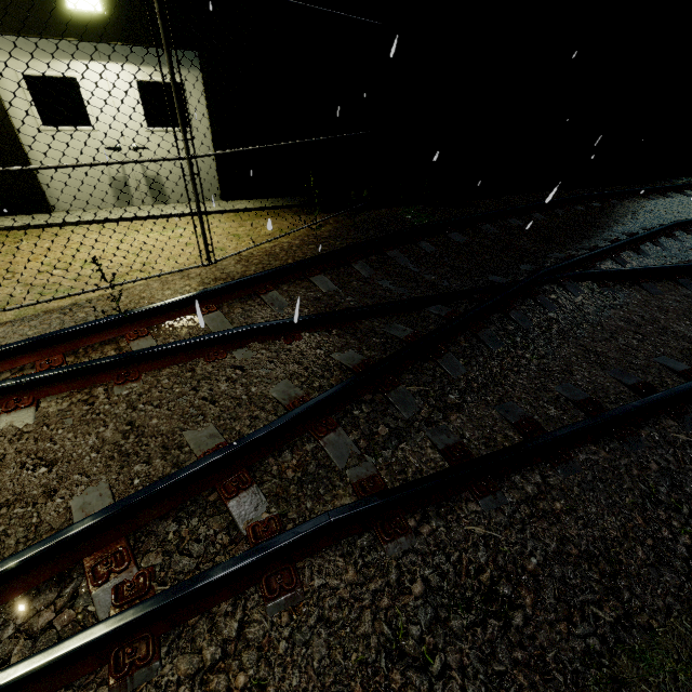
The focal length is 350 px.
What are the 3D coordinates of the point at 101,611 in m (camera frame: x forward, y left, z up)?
(1.79, 1.27, -1.38)

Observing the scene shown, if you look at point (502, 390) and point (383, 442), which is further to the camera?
point (502, 390)

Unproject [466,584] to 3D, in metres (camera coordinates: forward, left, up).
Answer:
(2.05, -0.71, -1.41)

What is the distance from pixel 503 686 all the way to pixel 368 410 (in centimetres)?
177

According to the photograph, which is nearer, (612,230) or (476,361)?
(476,361)

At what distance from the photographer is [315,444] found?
2.63 m

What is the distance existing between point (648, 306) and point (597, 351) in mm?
1762

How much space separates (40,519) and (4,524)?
190 mm

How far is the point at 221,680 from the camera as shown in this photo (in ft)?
5.41

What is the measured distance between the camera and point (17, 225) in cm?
588

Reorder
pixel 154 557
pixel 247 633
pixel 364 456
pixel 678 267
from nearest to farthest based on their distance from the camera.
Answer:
1. pixel 247 633
2. pixel 154 557
3. pixel 364 456
4. pixel 678 267

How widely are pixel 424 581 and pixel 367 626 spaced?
0.41m

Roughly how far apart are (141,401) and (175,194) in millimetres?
5797

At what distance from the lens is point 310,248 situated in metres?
5.50

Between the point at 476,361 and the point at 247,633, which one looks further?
the point at 476,361

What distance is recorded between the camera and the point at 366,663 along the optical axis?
176 centimetres

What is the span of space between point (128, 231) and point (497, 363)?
6408 mm

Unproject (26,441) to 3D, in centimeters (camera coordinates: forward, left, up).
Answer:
(257, 237, -71)

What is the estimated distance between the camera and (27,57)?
17.2 feet

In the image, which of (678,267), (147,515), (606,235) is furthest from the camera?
(606,235)

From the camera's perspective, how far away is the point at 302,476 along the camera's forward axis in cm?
246

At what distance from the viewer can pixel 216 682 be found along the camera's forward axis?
1.64 m

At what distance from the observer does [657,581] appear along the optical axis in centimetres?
219
